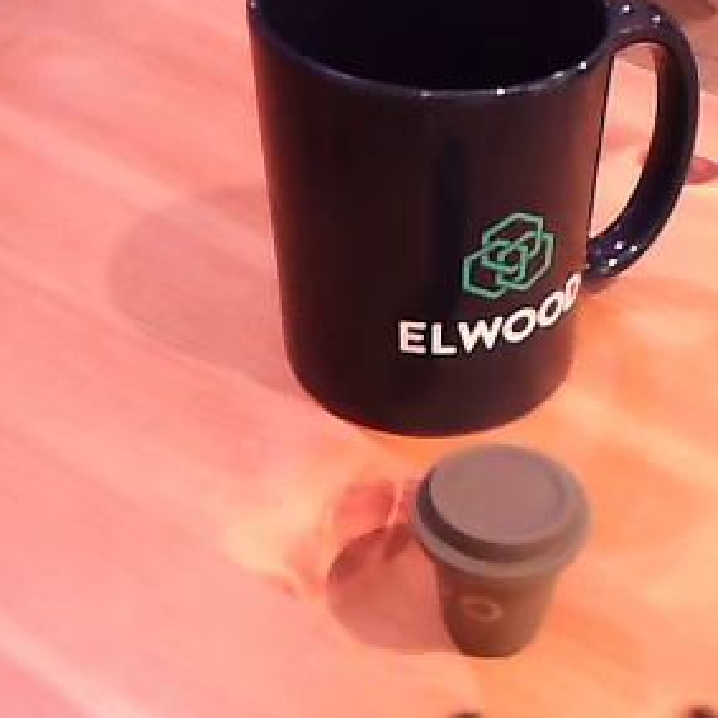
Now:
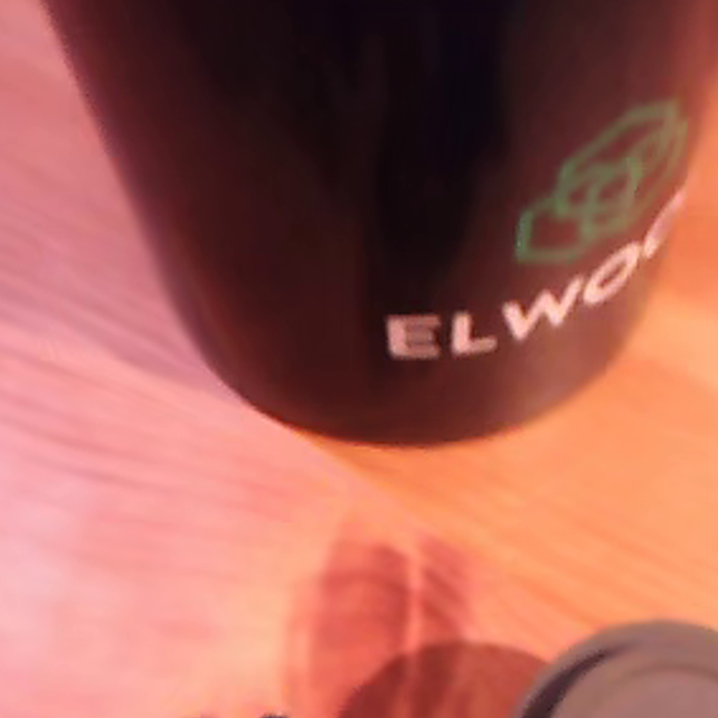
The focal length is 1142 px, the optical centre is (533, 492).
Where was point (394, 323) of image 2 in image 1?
[403, 326]
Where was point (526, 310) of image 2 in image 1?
[471, 330]
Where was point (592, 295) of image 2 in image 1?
[508, 334]
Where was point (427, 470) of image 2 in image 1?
[416, 448]
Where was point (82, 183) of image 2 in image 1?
[252, 304]
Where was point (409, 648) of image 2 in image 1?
[389, 523]
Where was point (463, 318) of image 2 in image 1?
[437, 328]
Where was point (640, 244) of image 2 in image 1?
[536, 312]
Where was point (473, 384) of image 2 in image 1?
[444, 382]
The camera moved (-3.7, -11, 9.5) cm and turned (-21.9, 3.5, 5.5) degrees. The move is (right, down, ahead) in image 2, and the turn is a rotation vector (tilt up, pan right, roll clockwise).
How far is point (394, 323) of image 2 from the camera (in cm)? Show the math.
In image 1: (403, 326)
Lens distortion: small
With the camera's turn undone = (403, 326) rotated by (21.9, -3.5, -5.5) degrees = (266, -156)
Parallax in y = -156 − 323 = -479 px
Pixels from centre = -156 − 492 = -648 px
Depth = (focal length × move down − pixels from centre × move ahead) ÷ parallax = (1142 × (-11) − (-648) × 9.5) ÷ (-479) = (-12562 − (-6156)) ÷ (-479) = -6406 ÷ (-479) = 13.4 cm
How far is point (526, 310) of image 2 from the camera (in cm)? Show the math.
In image 1: (471, 330)
Lens distortion: small
With the camera's turn undone = (471, 330) rotated by (21.9, -3.5, -5.5) degrees = (345, -157)
Parallax in y = -157 − 310 = -467 px
Pixels from centre = -157 − 492 = -649 px
Depth = (focal length × move down − pixels from centre × move ahead) ÷ parallax = (1142 × (-11) − (-649) × 9.5) ÷ (-467) = (-12562 − (-6165.5)) ÷ (-467) = -6396.5 ÷ (-467) = 13.7 cm
